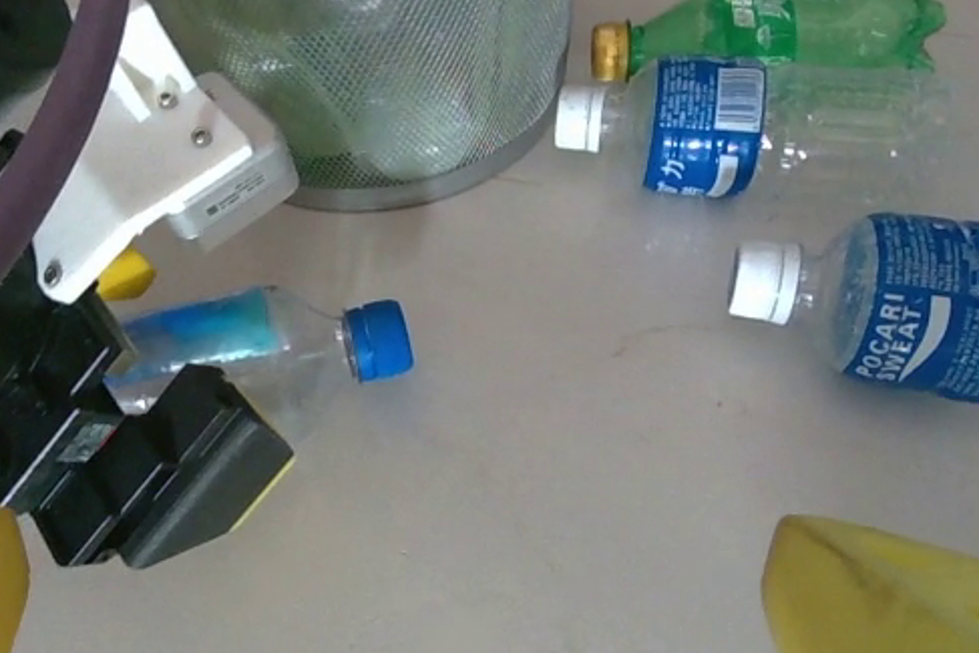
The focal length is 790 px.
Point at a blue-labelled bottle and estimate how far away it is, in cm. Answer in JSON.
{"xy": [712, 125], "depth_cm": 33.7}
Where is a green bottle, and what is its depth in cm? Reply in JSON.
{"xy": [793, 17], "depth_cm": 37.2}
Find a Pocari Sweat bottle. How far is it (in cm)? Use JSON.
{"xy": [923, 292], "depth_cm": 26.3}
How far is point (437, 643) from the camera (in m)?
0.265
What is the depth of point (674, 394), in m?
0.314
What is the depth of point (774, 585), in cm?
9.3
